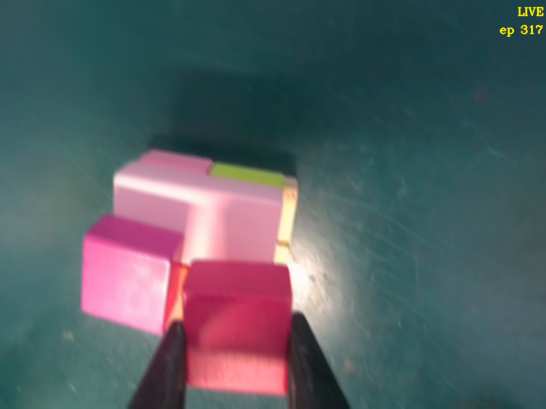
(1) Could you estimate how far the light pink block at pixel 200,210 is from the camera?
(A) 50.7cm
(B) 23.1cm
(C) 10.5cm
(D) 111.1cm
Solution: (C)
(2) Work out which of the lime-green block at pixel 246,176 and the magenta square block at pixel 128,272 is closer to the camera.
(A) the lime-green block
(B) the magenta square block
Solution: (B)
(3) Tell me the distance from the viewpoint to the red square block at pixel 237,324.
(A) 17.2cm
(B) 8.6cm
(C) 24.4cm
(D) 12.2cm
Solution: (B)
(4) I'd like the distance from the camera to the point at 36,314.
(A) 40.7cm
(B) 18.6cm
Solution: (B)
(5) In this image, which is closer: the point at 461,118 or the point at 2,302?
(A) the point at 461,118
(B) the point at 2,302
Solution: (A)
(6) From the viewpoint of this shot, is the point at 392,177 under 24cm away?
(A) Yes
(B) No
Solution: (A)
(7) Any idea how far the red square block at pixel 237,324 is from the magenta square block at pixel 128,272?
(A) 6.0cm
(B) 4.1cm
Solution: (B)
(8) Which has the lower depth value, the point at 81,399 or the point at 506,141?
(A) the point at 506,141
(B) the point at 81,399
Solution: (A)
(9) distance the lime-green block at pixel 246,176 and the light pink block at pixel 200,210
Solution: 2.6cm.
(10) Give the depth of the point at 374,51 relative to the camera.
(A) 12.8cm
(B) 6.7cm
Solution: (A)
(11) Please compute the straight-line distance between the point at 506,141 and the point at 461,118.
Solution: 2.0cm.
